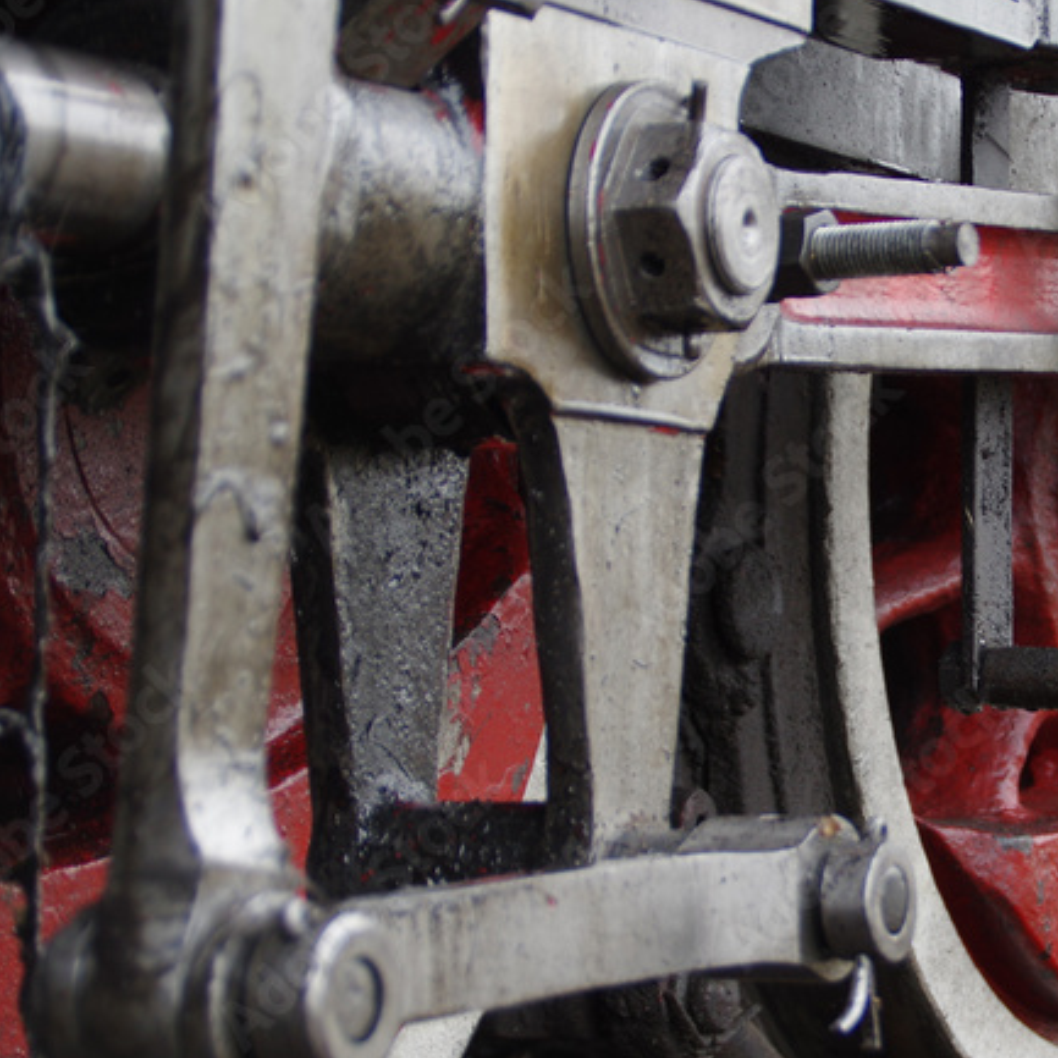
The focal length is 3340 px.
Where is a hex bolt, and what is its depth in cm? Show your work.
Pixel: (880, 248)
Edges: (792, 250), (983, 245)
Span in pixels = √((983 − 792)² + (250 − 245)²) = 191 px
True span ≈ 12.5 cm
Distance from the camera = focal length × true span / span in pixels = 3340 × 12.5 / 191 = 218.6 cm
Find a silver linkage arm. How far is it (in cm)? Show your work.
Pixel: (563, 941)
Edges: (221, 1010), (910, 868)
Span in pixels = √((910 − 221)² + (1010 − 868)²) = 703 px
True span ≈ 41.0 cm
Distance from the camera = focal length × true span / span in pixels = 3340 × 41.0 / 703 = 194.8 cm
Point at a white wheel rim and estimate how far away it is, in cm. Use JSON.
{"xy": [937, 939], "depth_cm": 280.3}
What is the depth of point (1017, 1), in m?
2.48
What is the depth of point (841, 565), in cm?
278.5
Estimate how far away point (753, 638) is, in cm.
275.9
